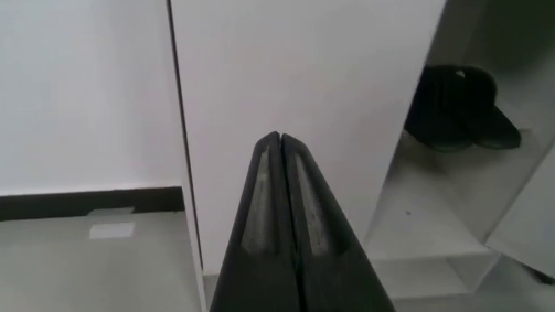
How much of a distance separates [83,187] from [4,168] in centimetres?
17.3

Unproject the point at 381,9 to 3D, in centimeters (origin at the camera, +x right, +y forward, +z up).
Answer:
(9.8, 34.5, 13.9)

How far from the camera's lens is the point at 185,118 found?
365 mm

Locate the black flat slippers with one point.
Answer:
(457,107)

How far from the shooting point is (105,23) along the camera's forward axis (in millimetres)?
608

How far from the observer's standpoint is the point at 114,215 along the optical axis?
35.46 inches

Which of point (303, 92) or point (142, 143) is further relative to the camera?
point (142, 143)

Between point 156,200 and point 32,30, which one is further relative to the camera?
point 156,200

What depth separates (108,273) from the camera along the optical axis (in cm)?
77.4

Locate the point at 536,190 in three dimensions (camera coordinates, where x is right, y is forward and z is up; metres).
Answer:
(0.420, 0.600, -0.056)

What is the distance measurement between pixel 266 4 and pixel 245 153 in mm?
169

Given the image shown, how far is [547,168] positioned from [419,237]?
0.804 feet

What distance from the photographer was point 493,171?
69.9 cm

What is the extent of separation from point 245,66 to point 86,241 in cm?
71.9

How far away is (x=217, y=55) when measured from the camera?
33.0 cm

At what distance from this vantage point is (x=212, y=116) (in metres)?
0.373

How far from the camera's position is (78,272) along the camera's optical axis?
769mm

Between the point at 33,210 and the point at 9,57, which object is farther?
the point at 33,210
